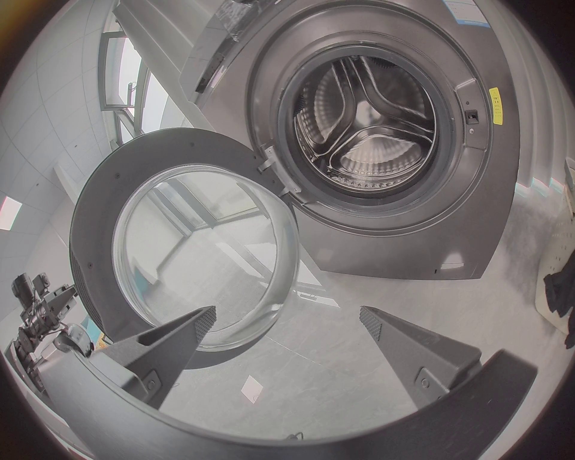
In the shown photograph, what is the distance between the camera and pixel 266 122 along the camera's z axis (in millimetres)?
279

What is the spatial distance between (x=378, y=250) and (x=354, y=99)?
0.452 metres

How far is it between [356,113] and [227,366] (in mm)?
1113

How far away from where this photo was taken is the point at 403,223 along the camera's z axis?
299mm

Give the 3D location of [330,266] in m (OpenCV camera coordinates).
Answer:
(0.172, 0.147, 0.596)

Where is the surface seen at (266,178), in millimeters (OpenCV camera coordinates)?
(-47, -114, 335)

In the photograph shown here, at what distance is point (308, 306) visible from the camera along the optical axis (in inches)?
23.17

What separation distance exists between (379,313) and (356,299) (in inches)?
19.80

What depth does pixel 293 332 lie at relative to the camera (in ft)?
1.761

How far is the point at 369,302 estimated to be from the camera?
18.26 inches

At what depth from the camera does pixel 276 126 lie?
0.266 meters

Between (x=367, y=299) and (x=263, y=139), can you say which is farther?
(x=367, y=299)

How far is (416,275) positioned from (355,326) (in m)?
0.252

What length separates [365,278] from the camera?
0.538 m

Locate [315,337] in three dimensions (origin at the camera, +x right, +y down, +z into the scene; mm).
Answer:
(99, 380, 474)

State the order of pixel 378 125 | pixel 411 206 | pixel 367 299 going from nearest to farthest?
pixel 411 206 < pixel 378 125 < pixel 367 299

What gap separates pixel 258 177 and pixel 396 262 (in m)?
0.438

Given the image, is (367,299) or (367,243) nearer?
(367,243)

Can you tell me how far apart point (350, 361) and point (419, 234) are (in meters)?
0.405

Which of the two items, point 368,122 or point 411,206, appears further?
point 368,122

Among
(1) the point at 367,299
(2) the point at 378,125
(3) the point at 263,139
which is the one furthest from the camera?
(1) the point at 367,299

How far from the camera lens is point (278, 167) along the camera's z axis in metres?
0.347

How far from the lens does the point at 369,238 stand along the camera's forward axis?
0.382 metres
